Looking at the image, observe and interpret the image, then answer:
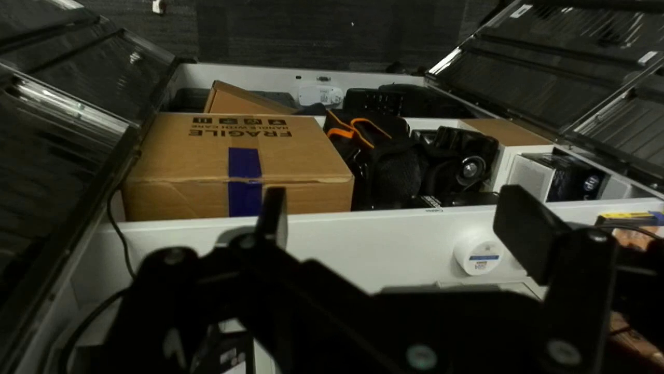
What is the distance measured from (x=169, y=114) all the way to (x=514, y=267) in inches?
26.90

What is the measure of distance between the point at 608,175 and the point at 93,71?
3.364 feet

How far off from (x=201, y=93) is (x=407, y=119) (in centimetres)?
58.9

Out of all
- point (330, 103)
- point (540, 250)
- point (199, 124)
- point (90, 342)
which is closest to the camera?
point (540, 250)

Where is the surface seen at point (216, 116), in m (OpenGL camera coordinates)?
(-0.235, 0.145, -0.767)

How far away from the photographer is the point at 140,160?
0.549 m

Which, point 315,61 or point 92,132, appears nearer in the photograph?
point 92,132

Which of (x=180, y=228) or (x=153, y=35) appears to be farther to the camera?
(x=153, y=35)

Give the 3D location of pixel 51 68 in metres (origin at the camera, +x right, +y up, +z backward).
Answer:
(-0.424, 0.180, -0.573)

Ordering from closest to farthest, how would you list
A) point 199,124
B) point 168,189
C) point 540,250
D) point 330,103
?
1. point 540,250
2. point 168,189
3. point 199,124
4. point 330,103

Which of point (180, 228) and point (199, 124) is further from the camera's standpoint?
point (199, 124)

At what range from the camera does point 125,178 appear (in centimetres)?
49.1

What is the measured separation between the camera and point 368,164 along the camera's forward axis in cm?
68.5

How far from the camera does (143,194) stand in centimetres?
50.6

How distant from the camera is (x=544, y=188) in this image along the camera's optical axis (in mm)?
823

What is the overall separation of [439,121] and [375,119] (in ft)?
0.901

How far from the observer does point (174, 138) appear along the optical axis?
634 mm

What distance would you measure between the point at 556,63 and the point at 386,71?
594 mm

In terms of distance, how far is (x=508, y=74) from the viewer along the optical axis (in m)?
1.200

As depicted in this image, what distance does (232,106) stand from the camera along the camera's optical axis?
2.865ft

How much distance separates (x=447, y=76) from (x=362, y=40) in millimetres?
343

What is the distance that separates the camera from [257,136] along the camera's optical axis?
2.270ft

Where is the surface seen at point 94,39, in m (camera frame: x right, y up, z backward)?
(-0.500, 0.311, -0.799)
